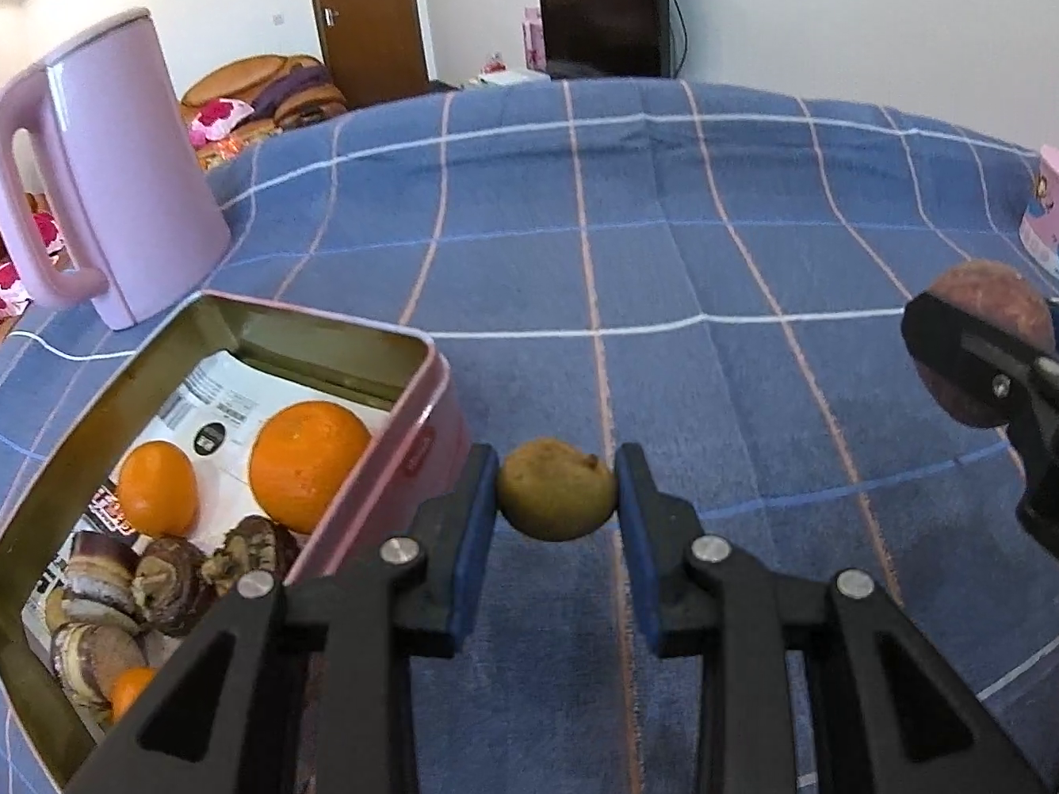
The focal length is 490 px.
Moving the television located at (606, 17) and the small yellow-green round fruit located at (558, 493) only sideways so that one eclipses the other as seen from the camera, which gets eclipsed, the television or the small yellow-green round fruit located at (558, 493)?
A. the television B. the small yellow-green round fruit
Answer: A.
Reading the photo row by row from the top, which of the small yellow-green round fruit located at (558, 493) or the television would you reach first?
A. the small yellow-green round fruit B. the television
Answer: B.
